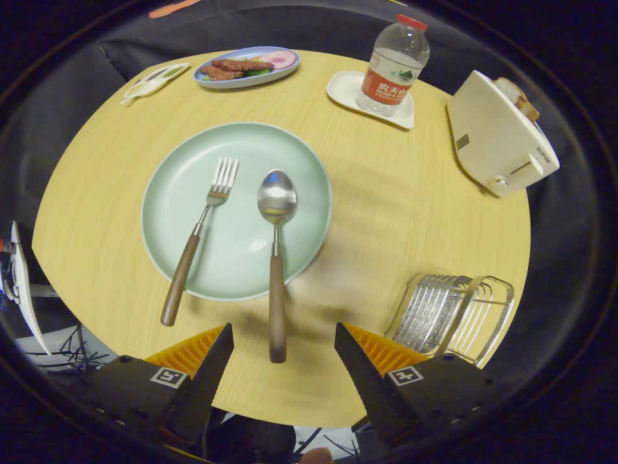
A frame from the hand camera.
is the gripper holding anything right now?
No, the jaws are open and nothing is between them except the end of a spoon handle lying on the table beyond.
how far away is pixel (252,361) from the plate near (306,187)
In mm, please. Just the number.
218
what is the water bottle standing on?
a small white dish
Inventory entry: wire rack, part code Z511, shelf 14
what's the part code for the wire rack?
The wire rack's part code is Z511.
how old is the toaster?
I can't tell the toaster's age from a photo.
